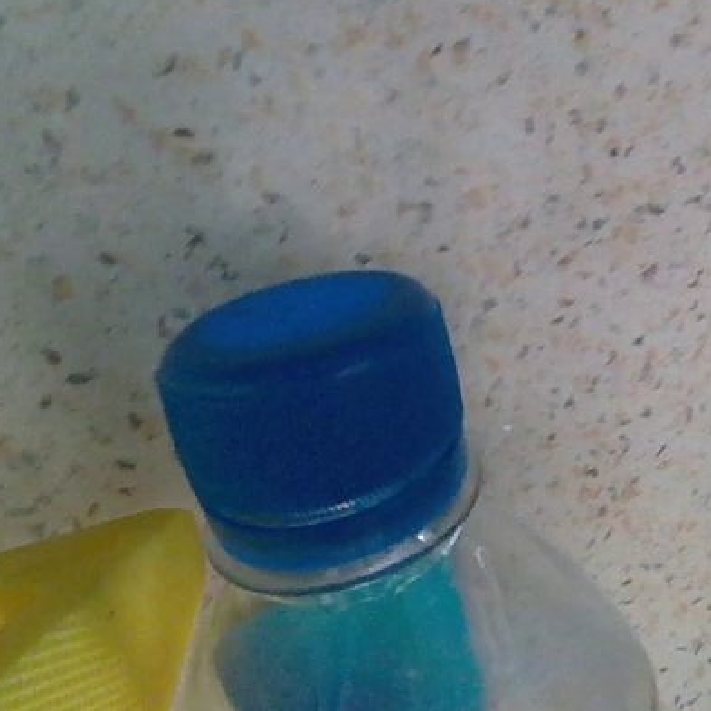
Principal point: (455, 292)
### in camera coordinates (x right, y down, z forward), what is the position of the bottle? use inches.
(-0.4, 1.6, 3.6)

